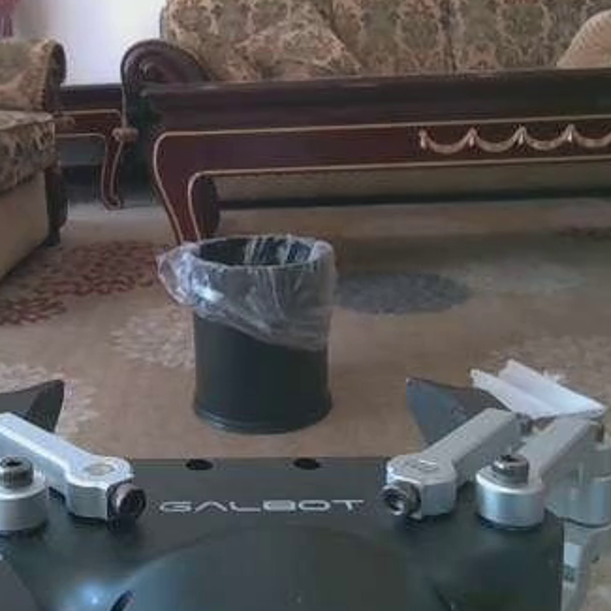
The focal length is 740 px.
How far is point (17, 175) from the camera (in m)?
1.873
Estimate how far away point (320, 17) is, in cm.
331.0
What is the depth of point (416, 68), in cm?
308.6
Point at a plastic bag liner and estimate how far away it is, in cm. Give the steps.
Pixel: (267, 288)
Opposite edges: (160, 272), (333, 298)
Apparent size = sqrt((333 - 160)^2 + (298 - 272)^2) = 175 px
Real size: about 27.5 cm
Depth = focal length * real size / apparent size = 740 * 27.5 / 175 = 116.3 cm
